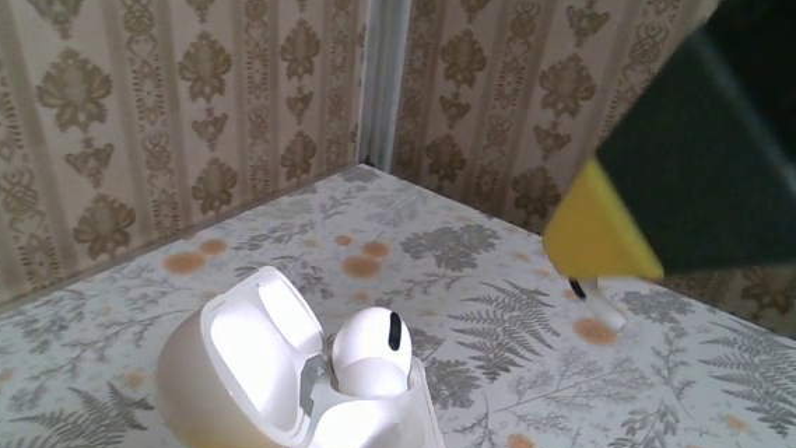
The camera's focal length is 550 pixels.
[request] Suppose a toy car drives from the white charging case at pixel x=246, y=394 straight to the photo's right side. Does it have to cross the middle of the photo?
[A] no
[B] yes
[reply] [B] yes
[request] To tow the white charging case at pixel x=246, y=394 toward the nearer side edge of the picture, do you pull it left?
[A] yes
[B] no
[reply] [A] yes
